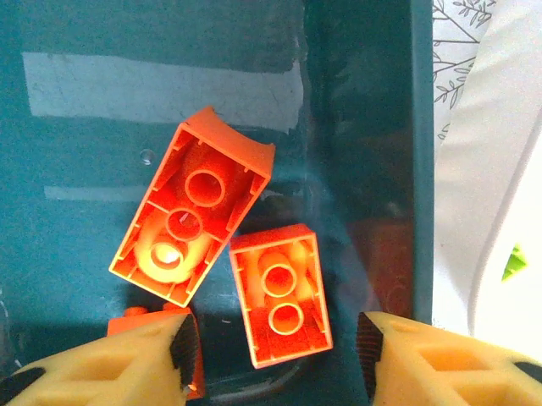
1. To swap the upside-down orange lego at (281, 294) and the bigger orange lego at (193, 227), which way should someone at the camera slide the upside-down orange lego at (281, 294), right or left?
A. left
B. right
A.
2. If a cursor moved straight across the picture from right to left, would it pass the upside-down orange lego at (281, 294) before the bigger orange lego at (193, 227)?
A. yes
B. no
A.
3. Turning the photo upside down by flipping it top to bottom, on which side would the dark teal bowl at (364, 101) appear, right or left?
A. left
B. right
B.
